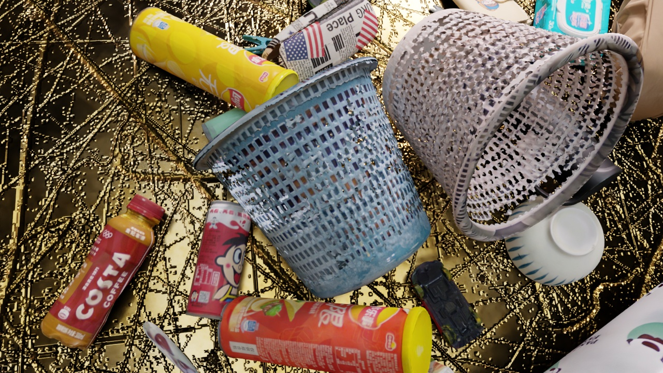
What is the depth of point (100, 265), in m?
0.513
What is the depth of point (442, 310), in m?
0.556
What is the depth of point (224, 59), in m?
0.557
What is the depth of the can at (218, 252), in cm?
55.4
